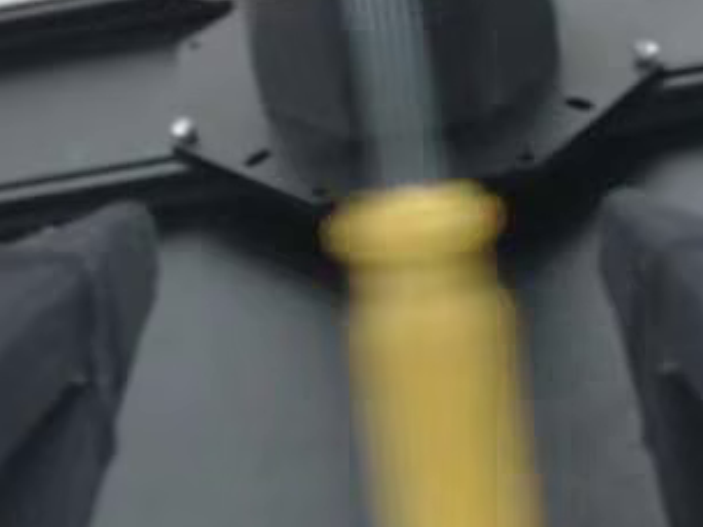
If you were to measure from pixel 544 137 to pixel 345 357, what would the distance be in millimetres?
123

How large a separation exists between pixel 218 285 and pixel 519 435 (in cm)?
14.7

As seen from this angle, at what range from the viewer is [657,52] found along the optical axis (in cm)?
60.4

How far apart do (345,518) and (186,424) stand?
77mm

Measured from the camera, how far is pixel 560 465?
45.9 cm

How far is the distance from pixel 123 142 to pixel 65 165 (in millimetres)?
29

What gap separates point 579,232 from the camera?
1.822 feet

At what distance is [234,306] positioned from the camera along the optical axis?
0.553 meters

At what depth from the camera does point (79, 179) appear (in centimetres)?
61.6

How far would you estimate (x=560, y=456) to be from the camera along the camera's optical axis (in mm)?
462

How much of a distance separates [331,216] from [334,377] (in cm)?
7.9

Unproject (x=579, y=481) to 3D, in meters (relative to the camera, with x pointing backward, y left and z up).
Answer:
(-0.452, -0.070, -0.067)

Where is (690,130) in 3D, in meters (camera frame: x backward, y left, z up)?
(-0.604, -0.139, 0.055)

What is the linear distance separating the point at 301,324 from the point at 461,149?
0.097 metres

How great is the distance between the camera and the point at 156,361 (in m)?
0.532

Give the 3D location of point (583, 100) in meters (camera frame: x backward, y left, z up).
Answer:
(-0.584, -0.092, 0.065)

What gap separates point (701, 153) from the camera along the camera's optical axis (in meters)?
0.590

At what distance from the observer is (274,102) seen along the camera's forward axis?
0.598 meters
